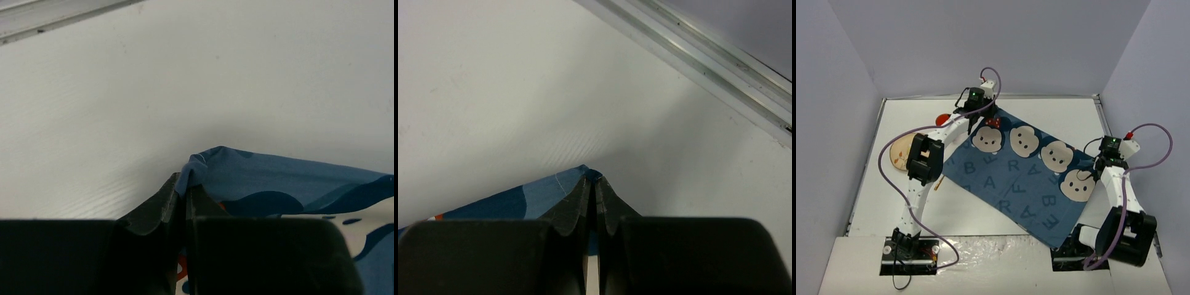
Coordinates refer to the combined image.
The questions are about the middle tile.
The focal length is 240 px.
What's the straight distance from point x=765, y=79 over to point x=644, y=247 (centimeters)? approximately 29.3 cm
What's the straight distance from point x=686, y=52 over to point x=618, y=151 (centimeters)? approximately 13.1 cm
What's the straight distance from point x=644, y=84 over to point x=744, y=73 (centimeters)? approximately 11.4 cm
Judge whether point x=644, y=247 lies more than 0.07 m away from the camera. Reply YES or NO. NO
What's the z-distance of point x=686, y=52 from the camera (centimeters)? approximately 25.9 cm
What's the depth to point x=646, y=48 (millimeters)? approximately 251 mm
